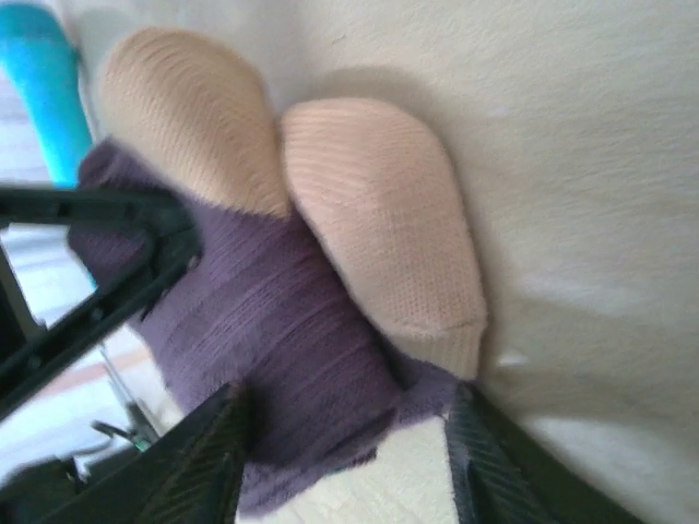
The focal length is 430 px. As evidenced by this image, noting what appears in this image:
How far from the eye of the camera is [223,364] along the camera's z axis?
3.81 inches

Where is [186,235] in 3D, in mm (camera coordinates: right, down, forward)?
(-38, -6, 101)

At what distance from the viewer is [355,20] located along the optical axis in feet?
0.311

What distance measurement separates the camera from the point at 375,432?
0.295 ft

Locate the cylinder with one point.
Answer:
(44, 76)

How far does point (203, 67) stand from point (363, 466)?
123 millimetres

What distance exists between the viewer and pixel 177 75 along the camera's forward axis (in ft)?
0.284

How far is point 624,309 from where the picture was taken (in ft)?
0.217

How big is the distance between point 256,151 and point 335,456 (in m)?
0.067

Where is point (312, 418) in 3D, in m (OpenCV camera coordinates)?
(-0.007, 0.033, 0.089)

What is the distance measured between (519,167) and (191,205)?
0.223 ft

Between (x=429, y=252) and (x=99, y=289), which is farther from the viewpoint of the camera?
(x=99, y=289)

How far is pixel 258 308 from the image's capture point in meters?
0.093

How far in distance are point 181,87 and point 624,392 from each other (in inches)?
3.87

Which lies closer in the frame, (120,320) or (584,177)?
(584,177)

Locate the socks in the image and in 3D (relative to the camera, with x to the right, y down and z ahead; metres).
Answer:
(285, 317), at (-0.013, 0.012, 0.092)

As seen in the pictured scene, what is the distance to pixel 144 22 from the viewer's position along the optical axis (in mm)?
194

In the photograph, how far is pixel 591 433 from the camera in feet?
0.247

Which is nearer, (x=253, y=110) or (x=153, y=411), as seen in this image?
(x=253, y=110)
